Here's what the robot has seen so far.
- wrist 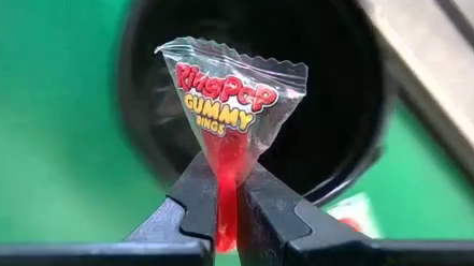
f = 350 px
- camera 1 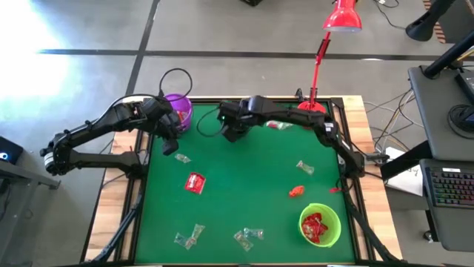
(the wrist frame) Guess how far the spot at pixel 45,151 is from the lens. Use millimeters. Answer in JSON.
{"answer_mm": 249}
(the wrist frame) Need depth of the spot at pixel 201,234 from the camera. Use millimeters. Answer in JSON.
{"answer_mm": 62}
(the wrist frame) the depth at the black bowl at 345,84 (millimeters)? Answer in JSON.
{"answer_mm": 231}
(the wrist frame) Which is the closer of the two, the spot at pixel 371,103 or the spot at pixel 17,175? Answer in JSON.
{"answer": "spot at pixel 371,103"}
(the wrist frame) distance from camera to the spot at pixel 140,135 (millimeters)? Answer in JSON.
{"answer_mm": 164}
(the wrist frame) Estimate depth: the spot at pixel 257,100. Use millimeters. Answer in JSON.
{"answer_mm": 85}
